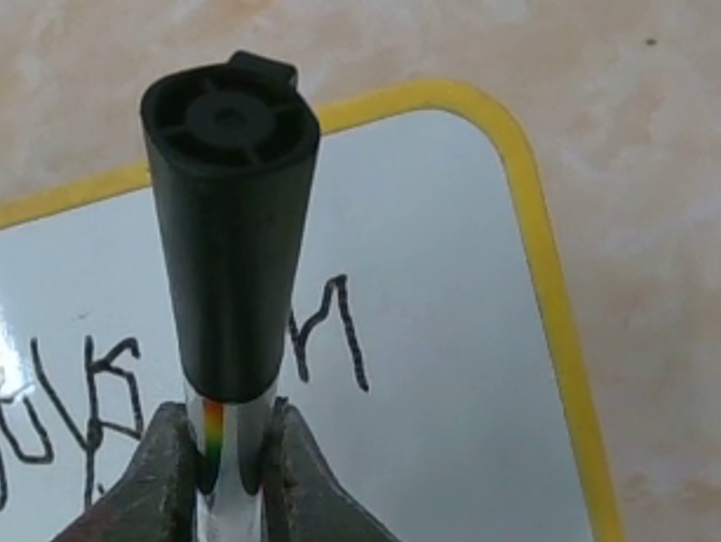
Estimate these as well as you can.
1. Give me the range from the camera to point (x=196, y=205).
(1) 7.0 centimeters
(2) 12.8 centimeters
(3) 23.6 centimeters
(1)
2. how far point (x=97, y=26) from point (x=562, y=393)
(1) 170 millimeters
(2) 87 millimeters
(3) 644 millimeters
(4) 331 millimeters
(4)
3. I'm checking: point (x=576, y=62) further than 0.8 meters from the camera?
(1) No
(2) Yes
(1)
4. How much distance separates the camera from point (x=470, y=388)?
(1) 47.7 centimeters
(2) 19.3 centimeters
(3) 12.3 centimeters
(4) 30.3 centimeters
(2)
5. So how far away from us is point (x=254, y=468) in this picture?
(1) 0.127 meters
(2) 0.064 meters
(1)
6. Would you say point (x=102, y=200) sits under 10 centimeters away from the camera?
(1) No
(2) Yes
(1)
